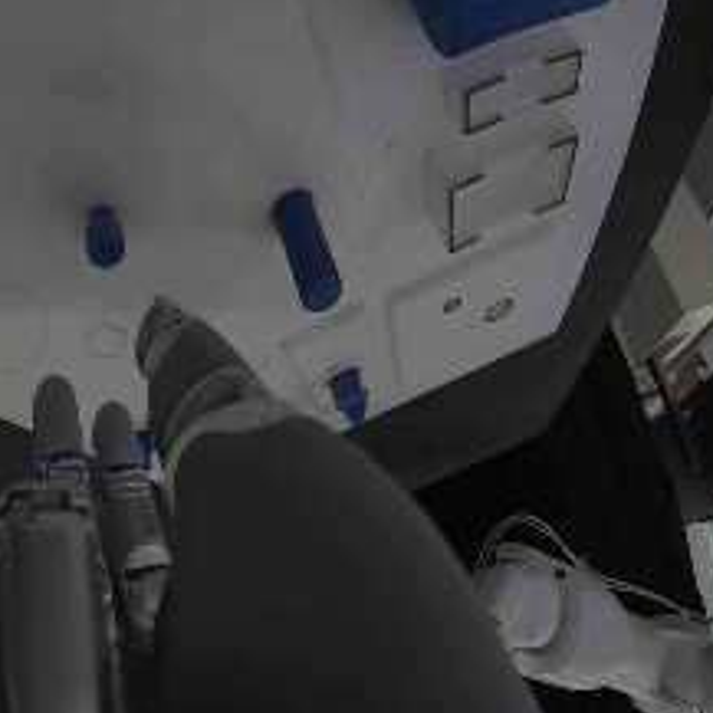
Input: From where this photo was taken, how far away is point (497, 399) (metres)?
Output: 0.535
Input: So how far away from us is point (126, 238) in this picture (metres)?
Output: 0.149
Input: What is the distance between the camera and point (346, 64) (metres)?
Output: 0.153
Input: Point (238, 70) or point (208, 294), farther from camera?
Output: point (208, 294)
